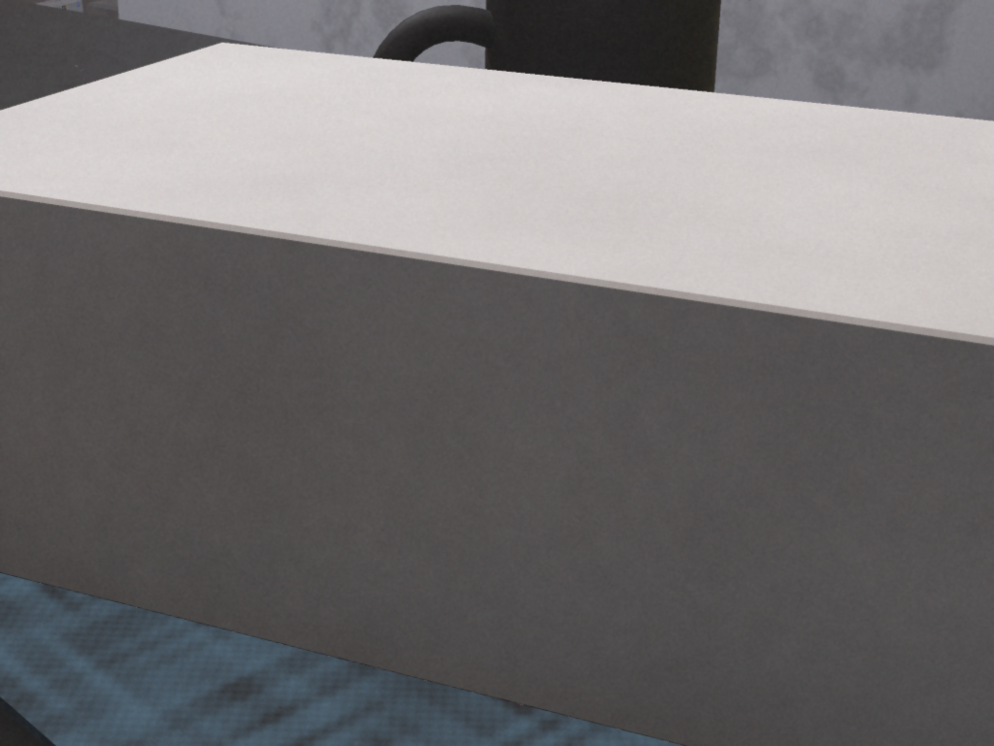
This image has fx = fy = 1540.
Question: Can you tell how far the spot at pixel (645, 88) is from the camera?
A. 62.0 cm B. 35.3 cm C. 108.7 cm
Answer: B.

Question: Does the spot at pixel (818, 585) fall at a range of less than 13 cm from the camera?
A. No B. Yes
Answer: A.

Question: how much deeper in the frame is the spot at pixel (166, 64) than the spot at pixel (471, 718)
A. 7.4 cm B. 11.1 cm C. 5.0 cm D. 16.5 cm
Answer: B.

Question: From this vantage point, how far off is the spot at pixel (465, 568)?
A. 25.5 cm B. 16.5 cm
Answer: A.

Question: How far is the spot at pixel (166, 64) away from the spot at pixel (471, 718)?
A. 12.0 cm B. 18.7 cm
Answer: B.

